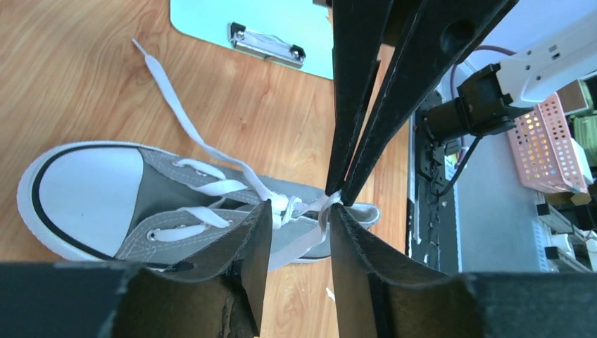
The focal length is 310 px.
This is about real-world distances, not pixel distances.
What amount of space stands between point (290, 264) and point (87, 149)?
193mm

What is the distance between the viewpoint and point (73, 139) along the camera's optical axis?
8.52 inches

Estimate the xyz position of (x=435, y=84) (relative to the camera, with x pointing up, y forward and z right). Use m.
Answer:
(0.028, 0.096, 0.042)

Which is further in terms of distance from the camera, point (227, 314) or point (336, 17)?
point (336, 17)

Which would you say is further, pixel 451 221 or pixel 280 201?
pixel 451 221

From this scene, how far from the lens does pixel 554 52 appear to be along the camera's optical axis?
0.35 m

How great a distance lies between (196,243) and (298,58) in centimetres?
25.7

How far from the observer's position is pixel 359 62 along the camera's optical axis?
0.10 metres

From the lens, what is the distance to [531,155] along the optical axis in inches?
28.81

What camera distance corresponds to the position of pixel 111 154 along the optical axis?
19.3 centimetres

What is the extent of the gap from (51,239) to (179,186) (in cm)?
7.4

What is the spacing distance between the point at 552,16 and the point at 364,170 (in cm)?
77.0

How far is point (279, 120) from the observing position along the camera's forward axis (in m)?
0.34

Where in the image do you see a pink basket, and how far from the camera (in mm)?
(550, 148), 702 mm

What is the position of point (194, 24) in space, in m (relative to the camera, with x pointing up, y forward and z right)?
(0.148, 0.303, -0.110)

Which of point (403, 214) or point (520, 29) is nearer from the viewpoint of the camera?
point (403, 214)

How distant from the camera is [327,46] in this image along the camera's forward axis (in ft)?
1.39

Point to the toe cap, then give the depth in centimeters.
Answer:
(84, 196), 17.6 centimeters

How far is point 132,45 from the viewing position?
26.1 cm
